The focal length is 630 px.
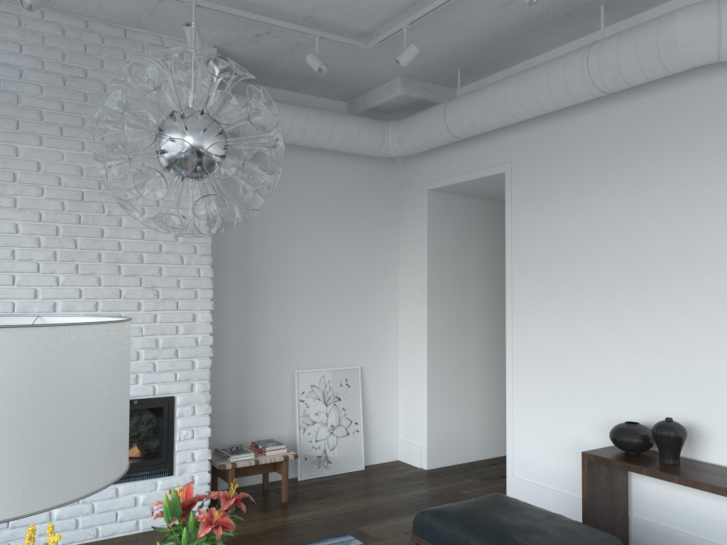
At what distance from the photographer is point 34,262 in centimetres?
370

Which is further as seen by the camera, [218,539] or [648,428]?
[648,428]

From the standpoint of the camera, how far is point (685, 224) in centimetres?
355

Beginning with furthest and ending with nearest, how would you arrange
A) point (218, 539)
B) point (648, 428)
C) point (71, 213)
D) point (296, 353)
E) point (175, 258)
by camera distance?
1. point (296, 353)
2. point (175, 258)
3. point (71, 213)
4. point (648, 428)
5. point (218, 539)

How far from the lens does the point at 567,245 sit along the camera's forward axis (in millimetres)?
4232

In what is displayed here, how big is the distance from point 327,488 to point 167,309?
6.34 ft

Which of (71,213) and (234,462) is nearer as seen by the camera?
(71,213)

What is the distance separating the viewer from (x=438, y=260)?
5.59m

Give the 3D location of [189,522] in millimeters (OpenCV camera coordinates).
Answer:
(-483, 693, 1744)

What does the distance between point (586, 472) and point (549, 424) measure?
0.77 m

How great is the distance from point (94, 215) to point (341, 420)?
266 cm

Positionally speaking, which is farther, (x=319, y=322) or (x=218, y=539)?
(x=319, y=322)

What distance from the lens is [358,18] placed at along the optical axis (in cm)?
391

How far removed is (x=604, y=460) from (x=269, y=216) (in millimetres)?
3086

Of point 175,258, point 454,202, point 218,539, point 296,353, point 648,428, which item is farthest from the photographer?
point 454,202

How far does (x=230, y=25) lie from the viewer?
13.2 feet

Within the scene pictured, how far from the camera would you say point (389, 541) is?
3.85 meters

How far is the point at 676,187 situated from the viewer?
3.59 m

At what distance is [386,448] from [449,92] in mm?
3164

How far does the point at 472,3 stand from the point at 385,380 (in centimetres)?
330

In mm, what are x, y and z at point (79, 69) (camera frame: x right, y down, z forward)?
(-1742, -1242, 3857)

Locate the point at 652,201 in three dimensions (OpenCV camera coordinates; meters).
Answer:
(1.71, -0.42, 3.72)

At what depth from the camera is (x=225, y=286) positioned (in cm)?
494
